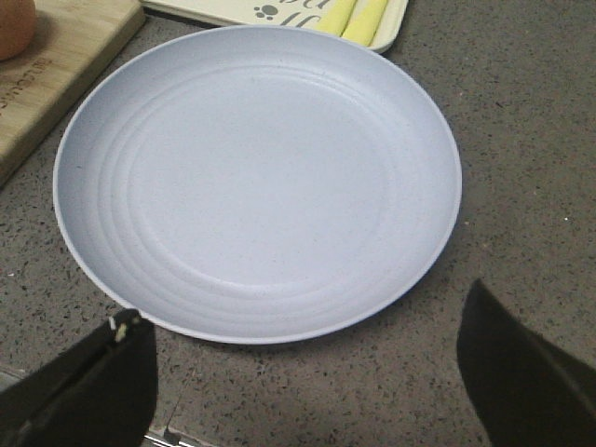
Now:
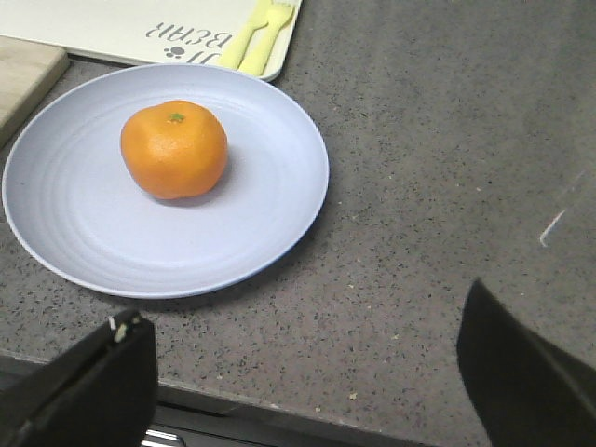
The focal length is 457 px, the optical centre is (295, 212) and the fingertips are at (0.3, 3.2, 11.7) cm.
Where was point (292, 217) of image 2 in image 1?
[404, 239]
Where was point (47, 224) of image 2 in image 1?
[102, 221]
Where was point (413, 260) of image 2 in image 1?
[568, 315]
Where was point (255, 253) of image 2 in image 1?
[354, 285]
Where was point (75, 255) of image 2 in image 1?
[133, 264]
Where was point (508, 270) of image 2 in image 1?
out of view
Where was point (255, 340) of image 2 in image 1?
[350, 408]
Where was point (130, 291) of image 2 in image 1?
[198, 330]
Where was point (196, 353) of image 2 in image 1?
[272, 416]
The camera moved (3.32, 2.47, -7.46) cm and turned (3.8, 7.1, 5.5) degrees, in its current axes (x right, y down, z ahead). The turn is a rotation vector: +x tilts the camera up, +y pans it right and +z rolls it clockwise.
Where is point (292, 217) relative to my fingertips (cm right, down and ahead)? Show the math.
Match in image 1: (404, 239)
Lens distortion: small
With the camera's turn undone = (404, 239) rotated by (-3.8, -7.1, -5.5) degrees = (350, 261)
Shift in x = 350 − 292 = 58 px
Pixels from centre = 350 − 295 = 55 px
Depth = (focal length × move right − pixels from centre × move ahead) ÷ shift = (457 × 3.32 − 55 × (-7.46)) ÷ 58 = (1517.24 − (-410.3)) ÷ 58 = 1927.54 ÷ 58 = 33.2 cm
Right of the camera = (x − centre x) × depth ÷ focal length = (292 − 295) × 33.2 ÷ 457 = -0.2 cm
Down from the camera = (y − centre y) × depth ÷ focal length = (217 − 212) × 33.2 ÷ 457 = 0.4 cm
From the fingertips = (right, down, depth) − fingertips = (-0.2, 0.4, 33.2) − (0.3, 3.2, 11.7) = (-0.5, -2.8, 21.5) cm
Between the fingers? no
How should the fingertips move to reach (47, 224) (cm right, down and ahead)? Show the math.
Match in image 1: (102, 221)
Lens distortion: small
With the camera's turn undone = (102, 221) rotated by (-3.8, -7.1, -5.5) degrees = (33, 276)
Shift in y = 276 − 224 = 52 px
Pixels from centre = 276 − 212 = 64 px
Depth = (focal length × move down − pixels from centre × move ahead) ÷ shift = (457 × 2.47 − 64 × (-7.46)) ÷ 52 = (1128.79 − (-477.44)) ÷ 52 = 1606.23 ÷ 52 = 30.9 cm
Right of the camera ≈ -16.5 cm
Down from the camera ≈ 0.8 cm
From the fingertips = (right, down, depth) − fingertips = (-16.5, 0.8, 30.9) − (0.3, 3.2, 11.7) = (-16.8, -2.4, 19.2) cm
Between the fingers? no
